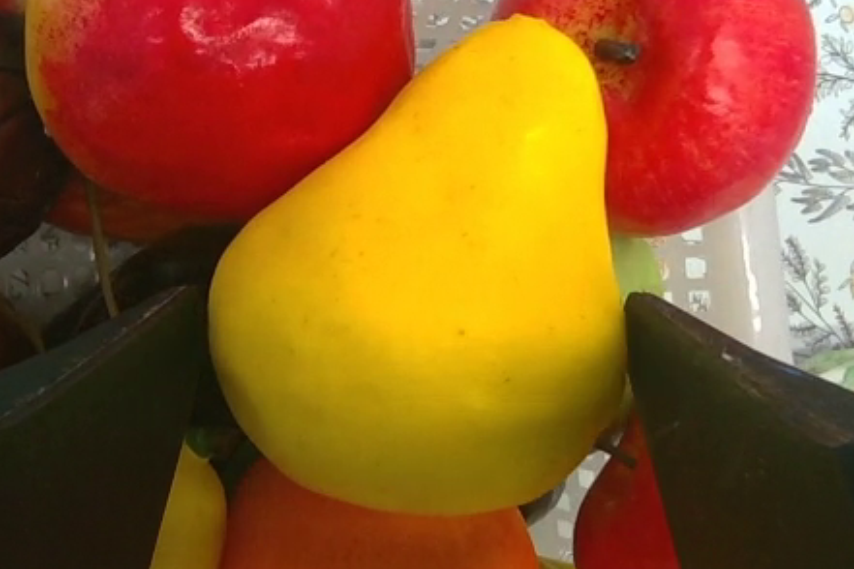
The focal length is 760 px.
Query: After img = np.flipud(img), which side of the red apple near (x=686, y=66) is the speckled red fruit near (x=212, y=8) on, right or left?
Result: left
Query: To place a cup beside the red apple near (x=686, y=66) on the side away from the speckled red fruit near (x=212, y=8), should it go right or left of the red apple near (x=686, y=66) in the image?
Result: right
